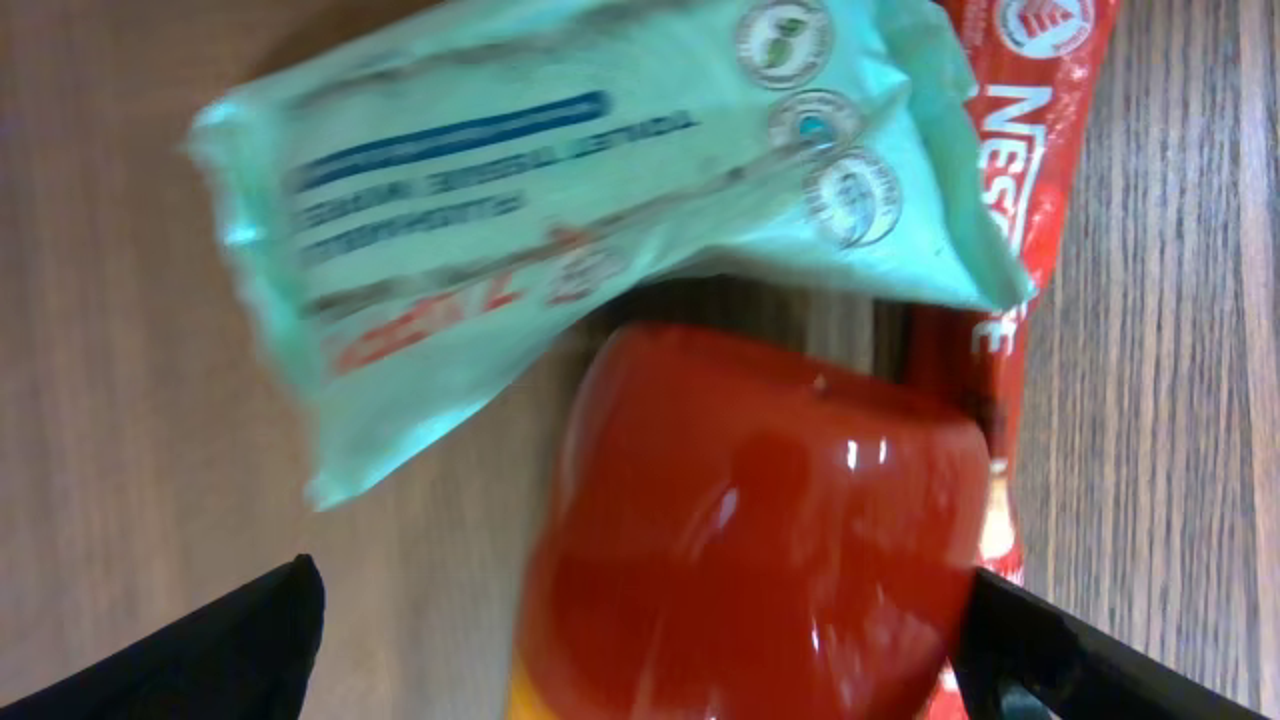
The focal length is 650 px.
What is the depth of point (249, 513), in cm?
13.7
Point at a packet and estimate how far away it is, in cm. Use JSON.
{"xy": [541, 153], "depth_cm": 9.6}
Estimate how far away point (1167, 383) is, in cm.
12.2
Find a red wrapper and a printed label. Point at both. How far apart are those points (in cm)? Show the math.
Red wrapper: pixel (1033, 41), depth ≈ 10.2 cm
Printed label: pixel (785, 29), depth ≈ 9.5 cm
Difference across the image ≈ 4.1 cm
Depth difference = 10.2 − 9.5 = 0.7 cm
Distance = √(difference across the image² + depth difference²) = √(4.1² + 0.7²) = 4.2 cm
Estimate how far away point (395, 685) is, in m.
0.137
